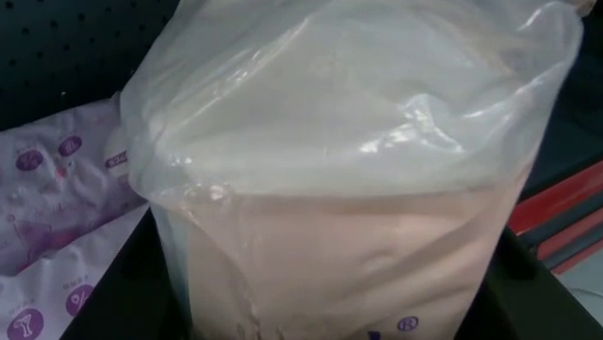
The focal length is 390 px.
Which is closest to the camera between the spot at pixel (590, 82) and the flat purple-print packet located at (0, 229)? flat purple-print packet located at (0, 229)
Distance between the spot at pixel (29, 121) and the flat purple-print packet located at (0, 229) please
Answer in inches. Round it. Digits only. 4
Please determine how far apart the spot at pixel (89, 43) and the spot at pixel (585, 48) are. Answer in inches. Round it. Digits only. 26
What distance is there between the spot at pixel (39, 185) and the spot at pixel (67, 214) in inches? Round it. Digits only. 1
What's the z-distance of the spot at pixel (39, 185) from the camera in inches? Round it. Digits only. 11
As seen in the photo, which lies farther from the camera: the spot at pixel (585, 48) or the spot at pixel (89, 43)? spot at pixel (585, 48)
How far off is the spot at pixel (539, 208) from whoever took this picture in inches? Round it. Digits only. 17
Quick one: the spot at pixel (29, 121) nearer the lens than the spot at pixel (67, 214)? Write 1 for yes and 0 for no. 0
